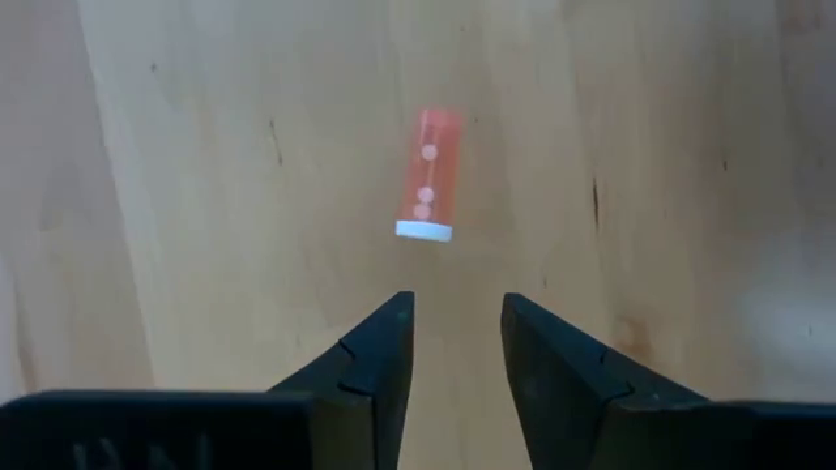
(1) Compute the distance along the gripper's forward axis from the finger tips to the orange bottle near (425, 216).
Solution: about 11.0cm
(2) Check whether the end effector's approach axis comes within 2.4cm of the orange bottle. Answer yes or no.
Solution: yes
